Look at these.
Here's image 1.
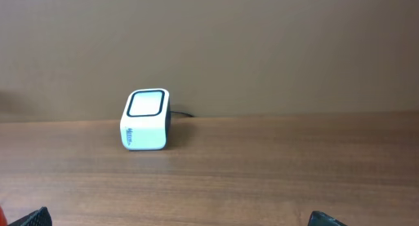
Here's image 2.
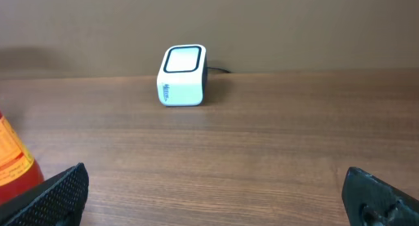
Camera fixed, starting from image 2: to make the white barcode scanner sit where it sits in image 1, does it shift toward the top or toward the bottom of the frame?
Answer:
toward the bottom
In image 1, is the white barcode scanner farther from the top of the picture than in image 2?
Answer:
yes
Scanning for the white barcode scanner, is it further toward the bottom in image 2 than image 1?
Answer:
no
